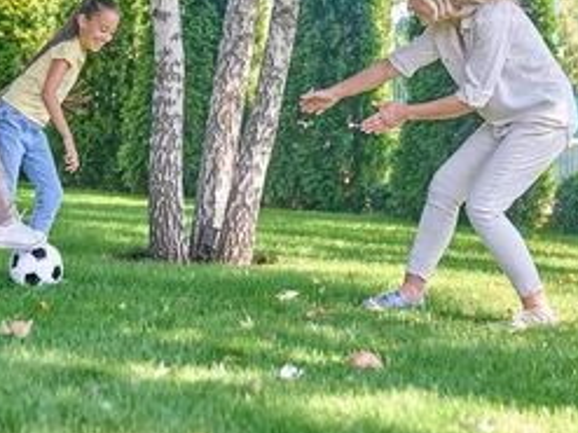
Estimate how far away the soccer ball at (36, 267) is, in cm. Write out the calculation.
Edges: (9, 266), (64, 266)
Real span ≈ 28.0 cm
Span in pixels = 64 - 9 = 55 px
Focal length ≈ 1190 px
Distance from the camera = focal length · real span / span in pixels = 1190 · 28.0 / 55 = 605.8 cm
